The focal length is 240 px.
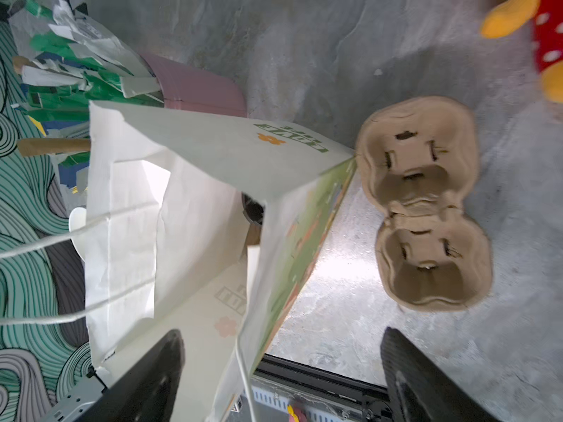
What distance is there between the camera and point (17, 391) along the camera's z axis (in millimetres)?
613

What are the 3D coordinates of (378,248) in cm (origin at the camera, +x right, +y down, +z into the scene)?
(11.3, 4.1, 28.0)

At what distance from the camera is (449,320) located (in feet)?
1.088

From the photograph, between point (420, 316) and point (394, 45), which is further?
point (420, 316)

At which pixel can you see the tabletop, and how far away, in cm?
[329, 270], 38.4 cm

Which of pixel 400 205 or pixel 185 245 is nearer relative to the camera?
pixel 185 245

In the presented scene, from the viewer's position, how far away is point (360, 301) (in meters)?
0.377

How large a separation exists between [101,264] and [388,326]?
0.378 meters

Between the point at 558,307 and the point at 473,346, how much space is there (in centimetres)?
10.4

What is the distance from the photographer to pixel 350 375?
420 mm

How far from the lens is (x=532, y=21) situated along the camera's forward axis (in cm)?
20.9

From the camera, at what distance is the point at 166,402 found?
86mm

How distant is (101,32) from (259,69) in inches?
8.21

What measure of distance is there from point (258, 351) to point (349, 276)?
242mm

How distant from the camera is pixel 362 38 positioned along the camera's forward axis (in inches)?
11.31

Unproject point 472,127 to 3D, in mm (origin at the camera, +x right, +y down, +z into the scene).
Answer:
(174, -72, 216)

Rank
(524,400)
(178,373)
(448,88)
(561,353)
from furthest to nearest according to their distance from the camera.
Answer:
(524,400) > (561,353) > (448,88) > (178,373)

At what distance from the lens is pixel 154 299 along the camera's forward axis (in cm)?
22.9
